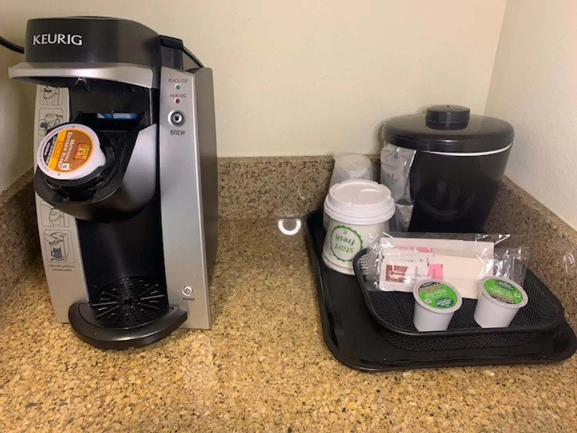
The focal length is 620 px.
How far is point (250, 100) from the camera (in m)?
0.819
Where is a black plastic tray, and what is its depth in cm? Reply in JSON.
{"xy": [462, 318], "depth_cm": 64.3}
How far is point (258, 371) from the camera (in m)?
0.603
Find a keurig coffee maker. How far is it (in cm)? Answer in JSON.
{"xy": [122, 178], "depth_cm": 57.2}
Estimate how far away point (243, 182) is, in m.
0.847
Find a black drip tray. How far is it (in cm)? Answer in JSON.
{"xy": [126, 315], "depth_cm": 62.9}
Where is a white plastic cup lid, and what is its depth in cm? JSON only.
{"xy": [359, 202], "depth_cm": 71.5}
